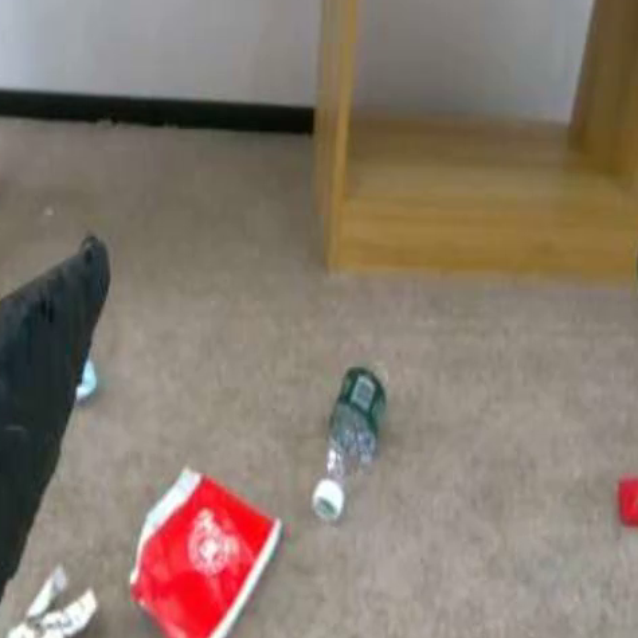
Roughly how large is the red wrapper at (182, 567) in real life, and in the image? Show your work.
Actual size ≈ 10.1 cm
Edge pixels: (140, 542), (244, 605)
Size in the image = √((244 - 140)² + (605 - 542)²) = 122 px
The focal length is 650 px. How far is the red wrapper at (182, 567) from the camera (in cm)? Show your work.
Depth = focal length · actual size / size in the image = 650 · 10.1 / 122 = 53.8 cm
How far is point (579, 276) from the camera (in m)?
1.093
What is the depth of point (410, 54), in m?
1.420
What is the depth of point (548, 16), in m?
1.416
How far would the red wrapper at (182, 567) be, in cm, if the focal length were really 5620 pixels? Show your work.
Depth = focal length · actual size / size in the image = 5620 · 10.1 / 122 = 465.3 cm
